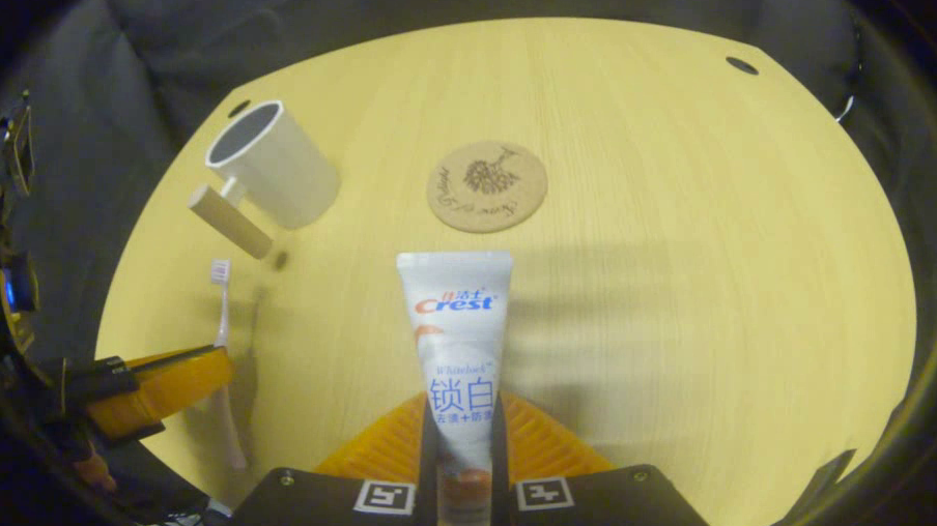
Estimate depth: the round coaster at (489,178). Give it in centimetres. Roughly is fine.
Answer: Somewhere near 24 centimetres.
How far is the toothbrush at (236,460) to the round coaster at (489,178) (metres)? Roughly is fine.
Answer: Roughly 0.31 metres.
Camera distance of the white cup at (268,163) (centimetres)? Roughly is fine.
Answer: 20 centimetres.
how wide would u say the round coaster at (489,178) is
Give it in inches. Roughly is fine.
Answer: Probably around 4 inches.
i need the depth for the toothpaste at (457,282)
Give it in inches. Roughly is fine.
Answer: Looks like 4 inches.
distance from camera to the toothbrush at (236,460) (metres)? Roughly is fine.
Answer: That's 0.16 metres.
